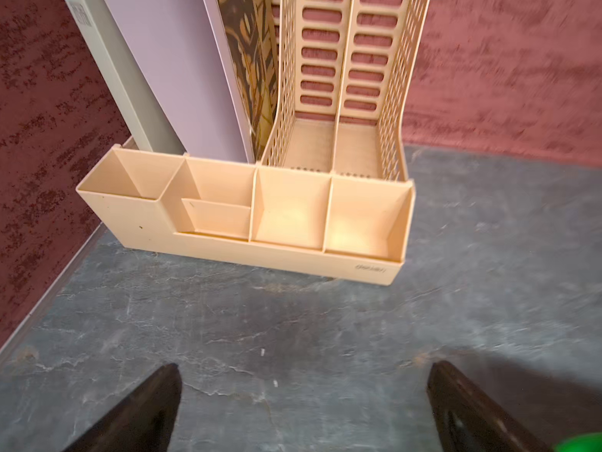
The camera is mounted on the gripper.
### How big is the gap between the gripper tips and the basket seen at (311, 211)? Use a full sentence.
Measured from the fingertips, the basket seen at (311, 211) is 22.2 centimetres away.

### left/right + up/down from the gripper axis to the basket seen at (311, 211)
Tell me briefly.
Go 0.8 centimetres right and 3.4 centimetres down.

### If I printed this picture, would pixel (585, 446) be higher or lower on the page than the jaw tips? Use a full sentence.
In the picture, pixel (585, 446) appears lower than the jaw tips.

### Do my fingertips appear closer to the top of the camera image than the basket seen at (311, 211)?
No.

